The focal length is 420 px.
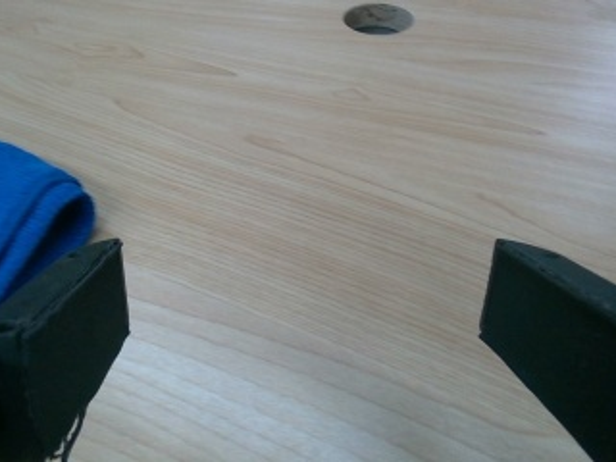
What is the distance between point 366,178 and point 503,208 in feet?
0.200

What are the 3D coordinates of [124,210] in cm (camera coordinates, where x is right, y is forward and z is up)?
(-8.6, 18.8, 0.9)

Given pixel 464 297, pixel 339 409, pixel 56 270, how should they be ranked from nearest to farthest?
pixel 56 270 → pixel 339 409 → pixel 464 297

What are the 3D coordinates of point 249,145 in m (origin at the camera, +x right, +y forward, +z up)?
(-0.031, 0.218, 0.045)

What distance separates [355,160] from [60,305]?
0.547ft

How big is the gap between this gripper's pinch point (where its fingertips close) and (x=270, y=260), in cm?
6.2

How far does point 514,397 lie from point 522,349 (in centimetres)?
6.8

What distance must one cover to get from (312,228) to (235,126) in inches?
3.28

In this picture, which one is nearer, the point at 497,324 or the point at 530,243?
the point at 497,324

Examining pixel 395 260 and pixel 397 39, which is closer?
pixel 395 260

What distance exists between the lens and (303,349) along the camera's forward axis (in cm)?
14.9

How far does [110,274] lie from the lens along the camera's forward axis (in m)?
0.083

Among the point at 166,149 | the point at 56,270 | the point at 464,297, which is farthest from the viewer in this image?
the point at 166,149

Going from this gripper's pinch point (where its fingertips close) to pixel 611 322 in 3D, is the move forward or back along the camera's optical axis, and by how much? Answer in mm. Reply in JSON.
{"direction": "back", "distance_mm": 45}

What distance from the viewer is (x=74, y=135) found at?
0.223 m

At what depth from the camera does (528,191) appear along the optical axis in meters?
0.200

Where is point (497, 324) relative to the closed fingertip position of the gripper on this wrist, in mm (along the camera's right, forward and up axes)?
(42, -21, -13)

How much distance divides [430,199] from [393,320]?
66 mm

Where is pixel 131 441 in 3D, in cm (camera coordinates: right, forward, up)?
(-5.6, 12.8, -6.7)

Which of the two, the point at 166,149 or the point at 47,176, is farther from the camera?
the point at 166,149

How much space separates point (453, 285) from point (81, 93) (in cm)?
23.9

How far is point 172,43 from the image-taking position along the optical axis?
0.286 m

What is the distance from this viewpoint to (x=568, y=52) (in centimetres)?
27.7

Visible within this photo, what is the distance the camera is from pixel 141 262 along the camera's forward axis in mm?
170

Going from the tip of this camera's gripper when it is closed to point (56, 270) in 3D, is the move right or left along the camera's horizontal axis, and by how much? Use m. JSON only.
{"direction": "left", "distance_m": 0.045}

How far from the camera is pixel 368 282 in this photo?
0.167 m

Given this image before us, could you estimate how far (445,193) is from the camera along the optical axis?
198 millimetres
